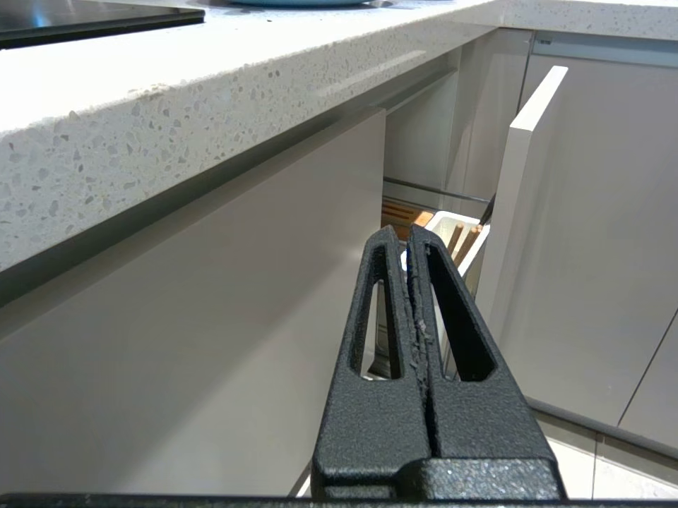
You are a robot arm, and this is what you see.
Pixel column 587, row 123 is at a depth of 25 inches.
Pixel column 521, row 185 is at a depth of 16 inches.
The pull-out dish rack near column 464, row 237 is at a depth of 24 inches.
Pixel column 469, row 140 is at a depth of 29 inches.
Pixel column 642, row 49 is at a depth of 22 inches.
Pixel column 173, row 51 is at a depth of 9 inches.
